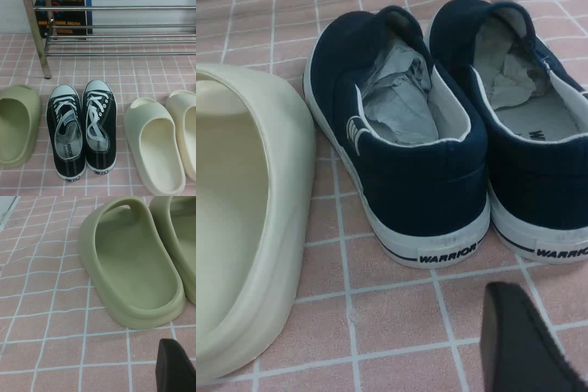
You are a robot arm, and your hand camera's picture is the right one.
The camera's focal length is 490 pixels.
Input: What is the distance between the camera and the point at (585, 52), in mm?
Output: About 468 millimetres
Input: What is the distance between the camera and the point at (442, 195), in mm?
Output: About 262 millimetres
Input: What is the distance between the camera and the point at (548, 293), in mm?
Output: About 282 millimetres
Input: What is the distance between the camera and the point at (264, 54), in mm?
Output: About 535 millimetres
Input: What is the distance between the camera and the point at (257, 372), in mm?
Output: About 262 millimetres
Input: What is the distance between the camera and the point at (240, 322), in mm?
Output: About 239 millimetres
